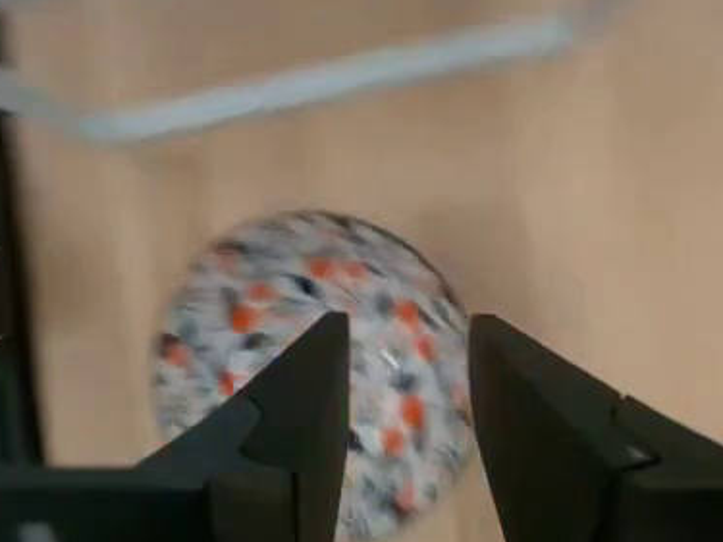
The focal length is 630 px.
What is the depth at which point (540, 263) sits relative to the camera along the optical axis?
283 mm

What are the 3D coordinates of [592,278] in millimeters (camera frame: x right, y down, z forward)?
(103, 3, 279)

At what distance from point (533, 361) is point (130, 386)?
0.257 metres

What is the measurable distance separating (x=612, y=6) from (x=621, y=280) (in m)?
0.127

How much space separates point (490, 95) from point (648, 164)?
3.06 inches

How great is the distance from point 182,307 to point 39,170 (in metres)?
0.141

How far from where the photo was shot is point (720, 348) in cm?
27.0

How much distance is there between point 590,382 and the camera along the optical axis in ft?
0.260

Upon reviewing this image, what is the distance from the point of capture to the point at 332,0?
30.7 cm

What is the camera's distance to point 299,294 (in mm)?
269

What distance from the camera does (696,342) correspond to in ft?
0.890

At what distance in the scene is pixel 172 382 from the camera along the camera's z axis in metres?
0.233

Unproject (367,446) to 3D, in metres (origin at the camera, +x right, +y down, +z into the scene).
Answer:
(0.002, 0.070, 0.252)

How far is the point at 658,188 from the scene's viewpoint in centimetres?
27.7

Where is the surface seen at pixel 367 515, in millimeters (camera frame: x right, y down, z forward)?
(2, 89, 231)

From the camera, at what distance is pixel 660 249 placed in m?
0.276

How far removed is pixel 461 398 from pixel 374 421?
44 mm

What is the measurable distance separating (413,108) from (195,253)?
4.97 inches
